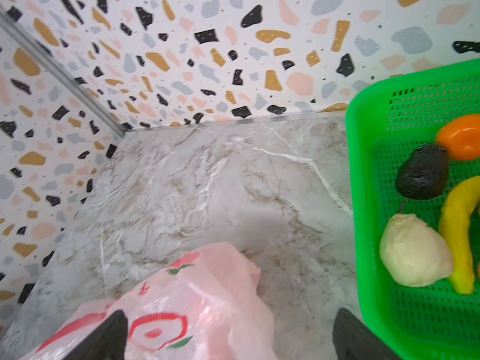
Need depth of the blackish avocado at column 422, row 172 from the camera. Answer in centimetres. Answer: Its depth is about 29.9 cm.
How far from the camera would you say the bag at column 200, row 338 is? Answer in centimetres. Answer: It's about 22.4 cm away.
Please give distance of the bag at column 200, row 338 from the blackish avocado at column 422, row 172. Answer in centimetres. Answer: ~34.3 cm
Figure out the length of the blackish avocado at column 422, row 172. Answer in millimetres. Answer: It's 76 mm long.
